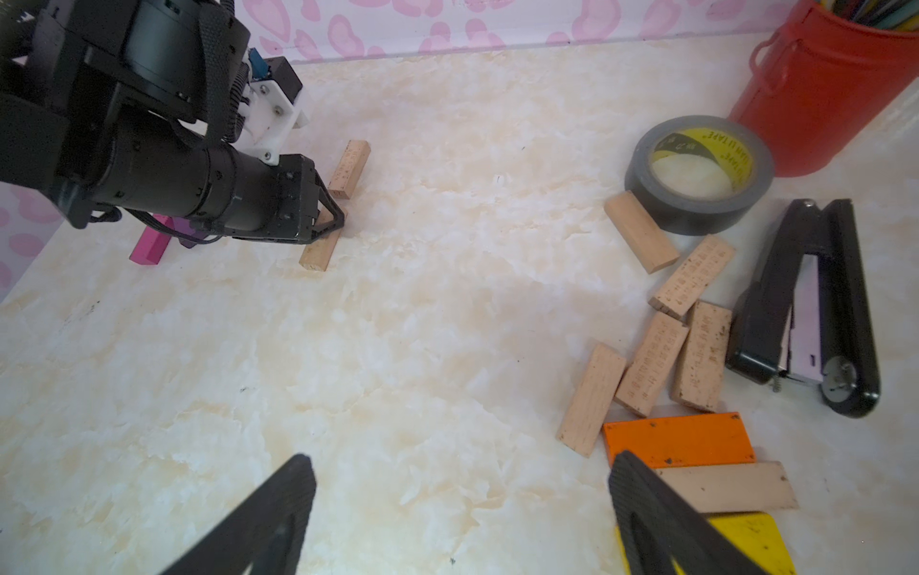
Question: What side-to-side motion aligns the claw with the black stapler? Tell me briefly.
Answer: 0.255 metres right, approximately.

Question: What's the approach-axis offset to the loose blocks from the fingertips? Answer in a sentence.
Answer: I'd say 0.135 metres.

Question: Please estimate how far the black stapler lies ahead of the gripper tips along its pointing axis. Tell me briefly.
Answer: Roughly 0.138 metres.

Question: How far should the hand move laterally to line up with the loose blocks? Tell me briefly.
Answer: 0.148 metres right to line up with the loose blocks.

